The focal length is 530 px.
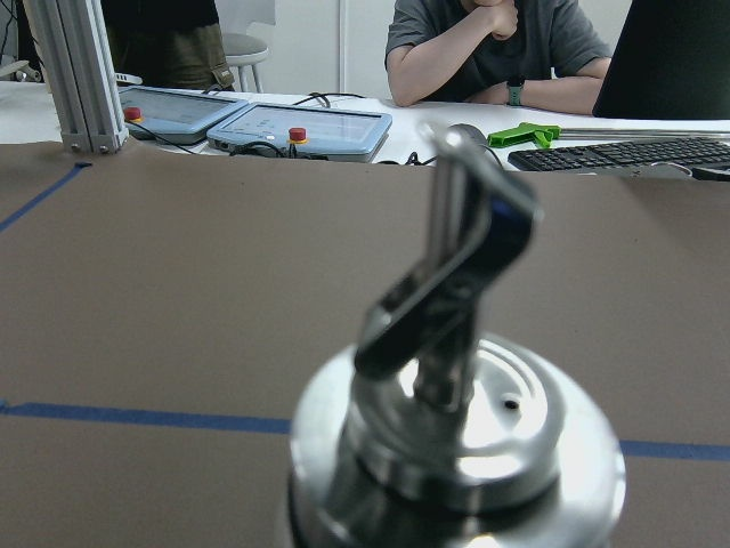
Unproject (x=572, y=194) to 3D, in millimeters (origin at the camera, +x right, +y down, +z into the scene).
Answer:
(223, -84, 573)

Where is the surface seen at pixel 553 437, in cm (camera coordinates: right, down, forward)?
(4.9, 4.4, 13.9)

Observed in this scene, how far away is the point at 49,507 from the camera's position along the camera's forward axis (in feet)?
0.806

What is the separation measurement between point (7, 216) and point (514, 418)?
50.9 centimetres

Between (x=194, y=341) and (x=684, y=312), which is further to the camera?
(x=684, y=312)

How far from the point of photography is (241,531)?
0.240 metres

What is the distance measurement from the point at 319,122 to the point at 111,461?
82.0 cm

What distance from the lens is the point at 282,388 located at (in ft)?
1.036

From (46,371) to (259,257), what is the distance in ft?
0.576

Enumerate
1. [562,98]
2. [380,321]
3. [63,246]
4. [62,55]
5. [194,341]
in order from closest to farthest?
[380,321] < [194,341] < [63,246] < [62,55] < [562,98]

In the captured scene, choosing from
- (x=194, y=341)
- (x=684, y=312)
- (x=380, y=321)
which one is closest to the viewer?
(x=380, y=321)

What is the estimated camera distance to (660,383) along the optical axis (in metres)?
0.332

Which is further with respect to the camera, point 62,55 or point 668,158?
point 668,158

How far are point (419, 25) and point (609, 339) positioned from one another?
103.6 cm

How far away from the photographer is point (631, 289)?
419 mm

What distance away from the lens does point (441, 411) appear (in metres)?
0.142

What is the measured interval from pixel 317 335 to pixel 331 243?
124mm

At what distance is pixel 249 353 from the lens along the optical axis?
341mm

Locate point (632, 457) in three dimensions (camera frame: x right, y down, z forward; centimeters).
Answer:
(14.3, 9.9, 28.2)

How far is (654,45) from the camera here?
64.8 cm

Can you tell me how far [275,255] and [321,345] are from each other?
0.403 ft

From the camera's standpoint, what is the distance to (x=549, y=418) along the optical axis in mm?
143

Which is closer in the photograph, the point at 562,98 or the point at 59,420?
the point at 59,420
